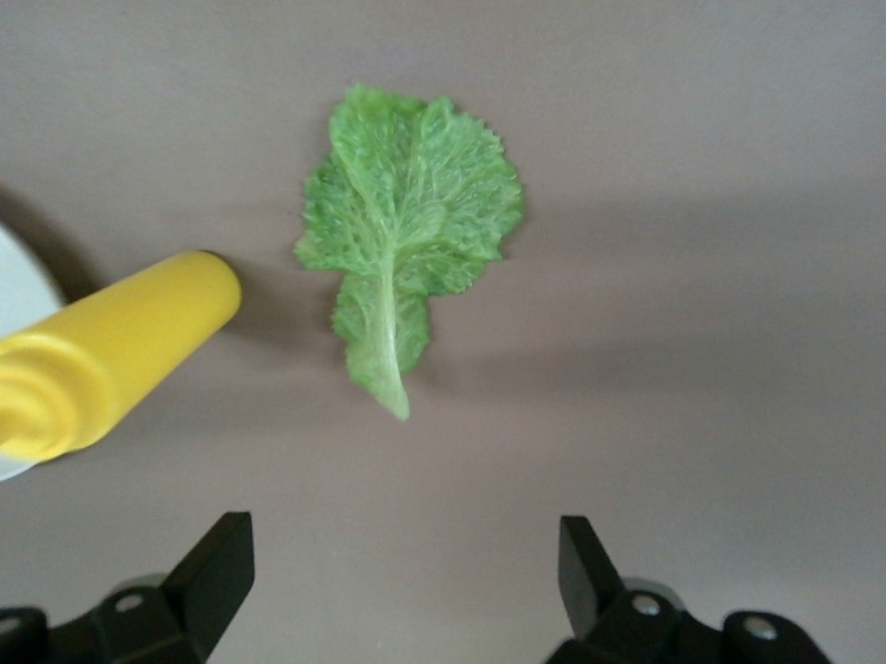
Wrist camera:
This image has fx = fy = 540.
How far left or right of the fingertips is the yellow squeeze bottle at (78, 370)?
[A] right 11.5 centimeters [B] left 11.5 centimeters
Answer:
[B]
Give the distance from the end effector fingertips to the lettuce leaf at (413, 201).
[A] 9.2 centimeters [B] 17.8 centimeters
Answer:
[B]
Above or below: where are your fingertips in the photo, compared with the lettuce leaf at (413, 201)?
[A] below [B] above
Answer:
[A]
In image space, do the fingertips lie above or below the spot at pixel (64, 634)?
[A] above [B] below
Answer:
[A]
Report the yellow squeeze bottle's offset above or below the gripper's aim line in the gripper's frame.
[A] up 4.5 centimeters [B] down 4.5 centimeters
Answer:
[A]
